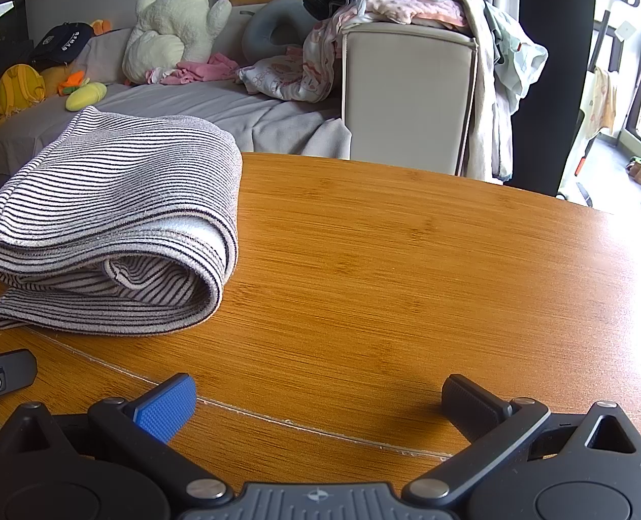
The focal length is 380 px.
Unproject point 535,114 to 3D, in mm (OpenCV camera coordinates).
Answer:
(655, -458, 964)

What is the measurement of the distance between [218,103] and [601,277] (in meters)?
0.88

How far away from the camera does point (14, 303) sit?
0.17 metres

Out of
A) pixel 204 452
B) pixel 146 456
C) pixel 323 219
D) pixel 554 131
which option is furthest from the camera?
pixel 554 131

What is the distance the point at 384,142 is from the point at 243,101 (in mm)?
382

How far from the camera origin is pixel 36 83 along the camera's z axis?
4.375ft

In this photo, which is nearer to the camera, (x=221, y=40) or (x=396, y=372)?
(x=396, y=372)

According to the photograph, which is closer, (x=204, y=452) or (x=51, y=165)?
(x=204, y=452)

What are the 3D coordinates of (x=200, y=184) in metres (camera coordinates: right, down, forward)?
(-0.062, -0.039, 0.186)

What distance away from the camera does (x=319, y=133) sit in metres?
0.71

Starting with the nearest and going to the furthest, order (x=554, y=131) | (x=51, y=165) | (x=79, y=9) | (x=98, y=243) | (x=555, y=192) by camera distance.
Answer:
(x=98, y=243)
(x=51, y=165)
(x=554, y=131)
(x=555, y=192)
(x=79, y=9)

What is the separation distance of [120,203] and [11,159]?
152.1 cm

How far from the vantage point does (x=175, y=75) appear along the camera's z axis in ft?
3.75

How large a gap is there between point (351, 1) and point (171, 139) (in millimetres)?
579

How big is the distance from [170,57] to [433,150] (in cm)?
107.3

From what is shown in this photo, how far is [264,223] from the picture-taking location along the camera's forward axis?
259 mm

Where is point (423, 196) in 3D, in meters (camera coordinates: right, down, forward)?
(0.083, -0.052, 0.295)

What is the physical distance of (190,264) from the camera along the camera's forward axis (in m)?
0.15

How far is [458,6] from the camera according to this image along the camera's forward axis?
58.1cm

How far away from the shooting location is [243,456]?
0.416ft

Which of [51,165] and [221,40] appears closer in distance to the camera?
[51,165]

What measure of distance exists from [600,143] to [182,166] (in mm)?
3723

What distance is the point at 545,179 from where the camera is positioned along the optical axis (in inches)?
42.97
